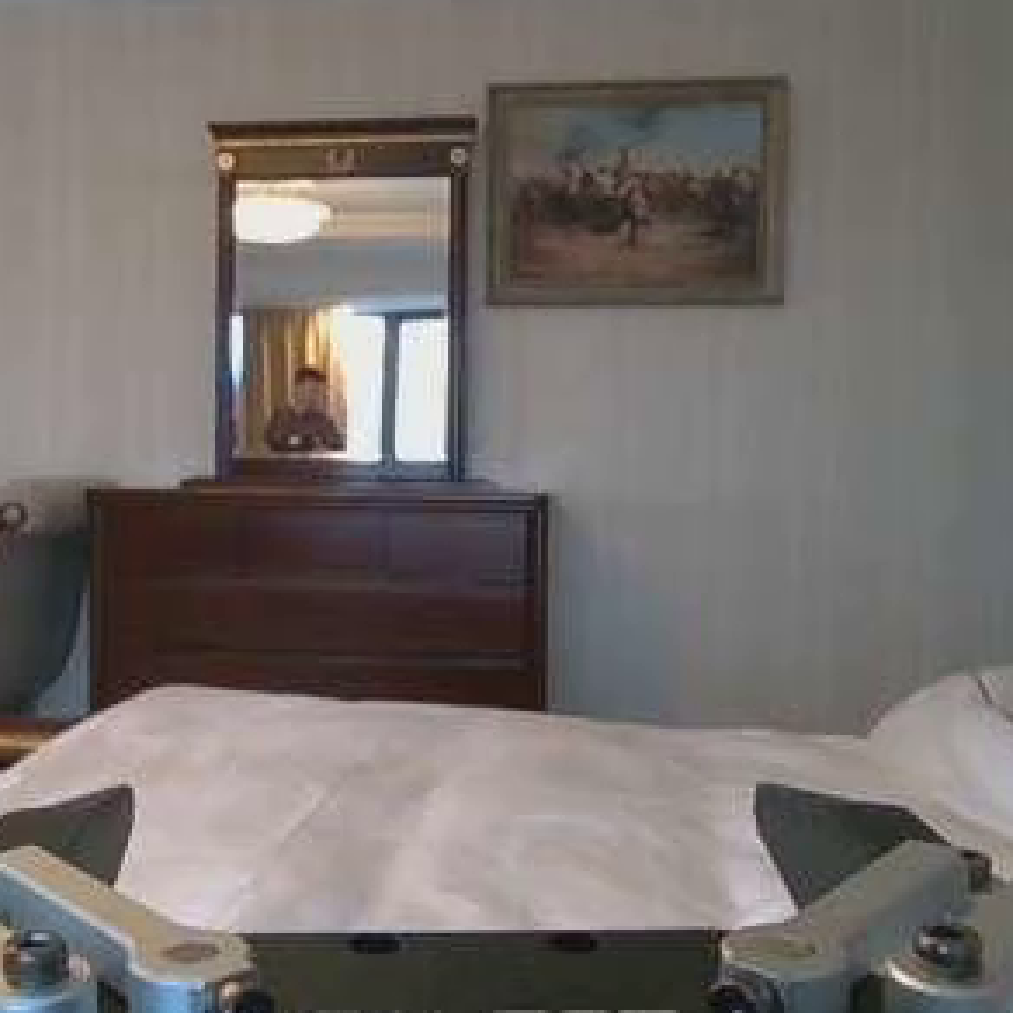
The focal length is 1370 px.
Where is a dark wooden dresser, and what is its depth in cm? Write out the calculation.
Position in the image: (379, 588)
Endpoints: (95, 596), (546, 596)
Size in pixels = 546 - 95 = 451 px
Actual size: about 107.2 cm
Distance = focal length * actual size / size in pixels = 1370 * 107.2 / 451 = 325.6 cm
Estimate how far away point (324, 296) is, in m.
3.604
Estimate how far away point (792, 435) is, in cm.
348.0
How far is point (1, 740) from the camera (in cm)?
188.7
